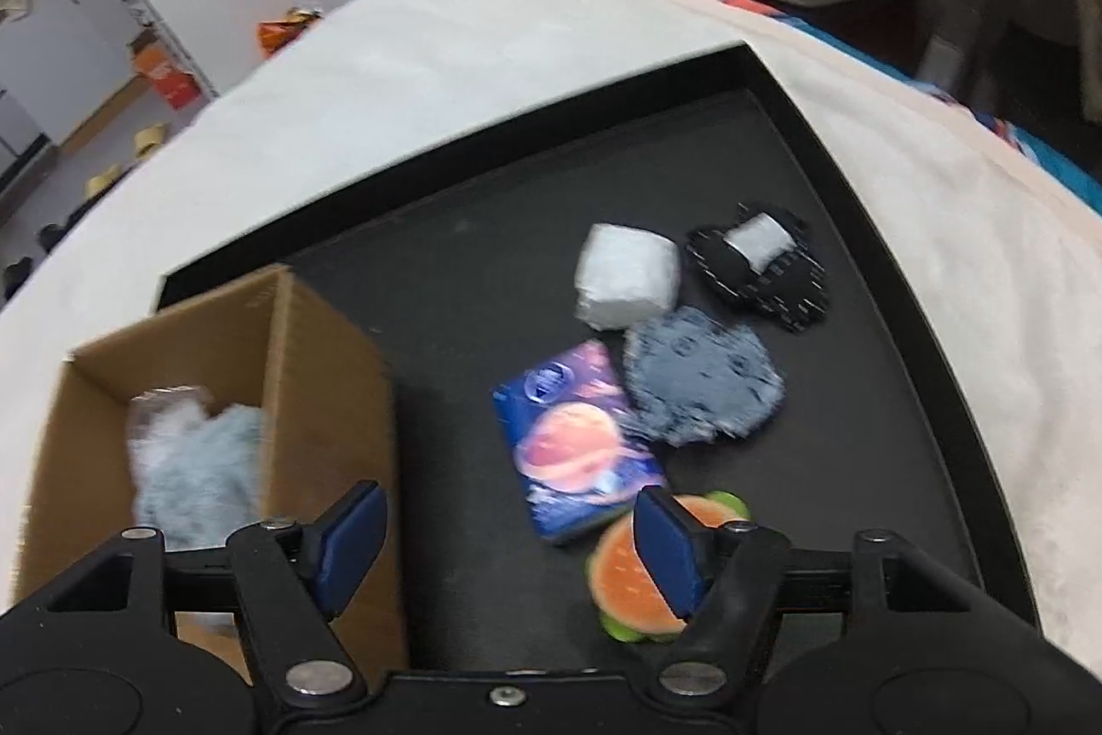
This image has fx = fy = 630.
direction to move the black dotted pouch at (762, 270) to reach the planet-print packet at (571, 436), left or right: left
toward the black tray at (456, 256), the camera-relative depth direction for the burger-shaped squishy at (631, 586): farther
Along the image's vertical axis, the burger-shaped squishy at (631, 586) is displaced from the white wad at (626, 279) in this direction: down.
